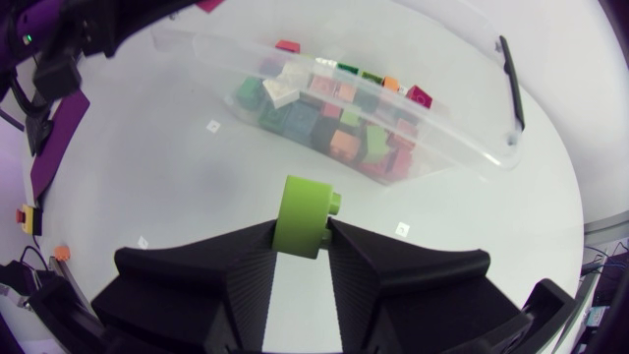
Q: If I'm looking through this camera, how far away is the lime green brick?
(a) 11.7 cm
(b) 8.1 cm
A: (b)
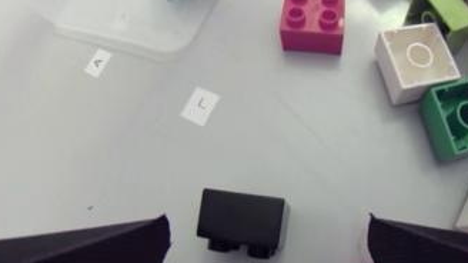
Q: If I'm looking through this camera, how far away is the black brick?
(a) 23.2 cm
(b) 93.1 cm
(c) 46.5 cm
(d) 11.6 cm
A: (d)
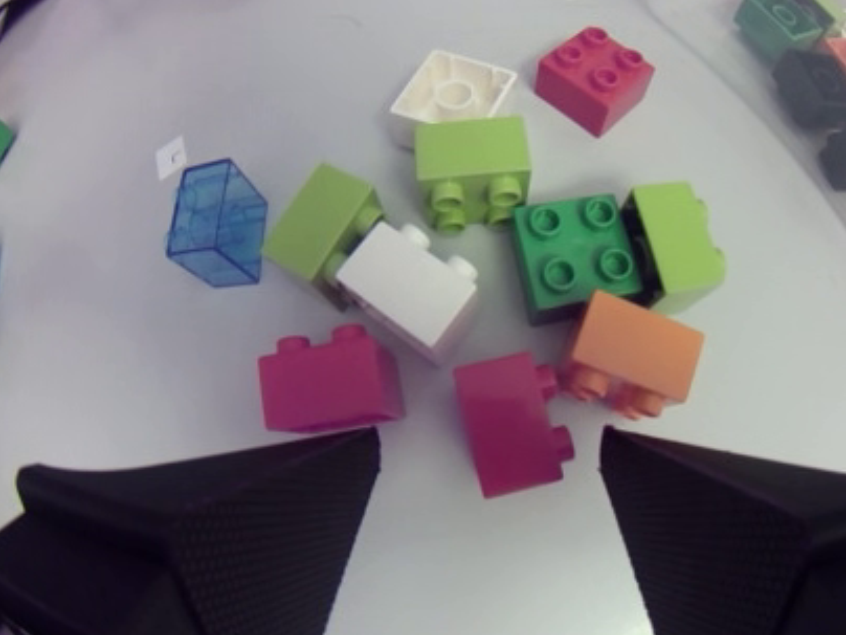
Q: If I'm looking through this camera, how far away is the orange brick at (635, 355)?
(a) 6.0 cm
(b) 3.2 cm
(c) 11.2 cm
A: (c)
